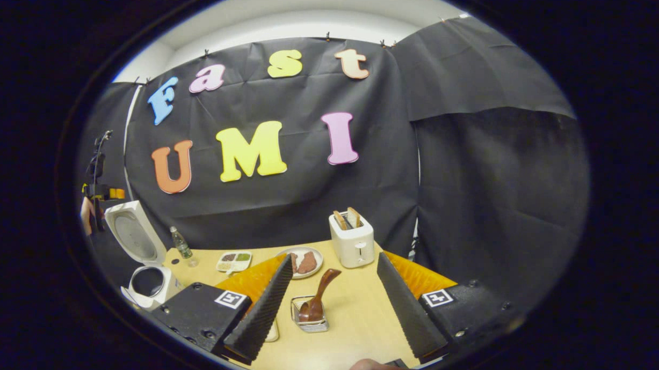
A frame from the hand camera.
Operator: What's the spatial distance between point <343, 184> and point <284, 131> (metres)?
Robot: About 0.462 metres
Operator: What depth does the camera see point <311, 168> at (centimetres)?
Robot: About 90.0 centimetres
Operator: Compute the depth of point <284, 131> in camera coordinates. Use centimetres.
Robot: About 86.1 centimetres
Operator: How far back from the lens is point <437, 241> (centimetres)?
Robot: About 83.3 centimetres
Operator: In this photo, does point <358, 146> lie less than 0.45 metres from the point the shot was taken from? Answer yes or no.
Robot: No
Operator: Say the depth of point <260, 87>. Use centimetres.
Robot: About 77.3 centimetres
